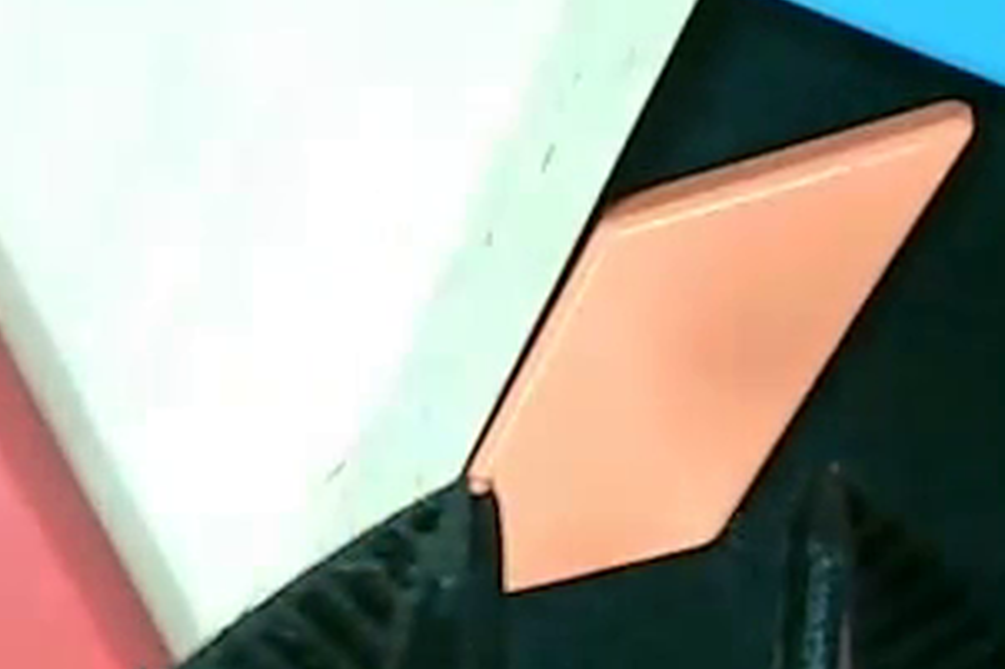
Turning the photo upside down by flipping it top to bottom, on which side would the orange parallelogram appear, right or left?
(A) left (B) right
(B) right
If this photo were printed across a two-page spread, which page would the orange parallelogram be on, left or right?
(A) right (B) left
(A) right
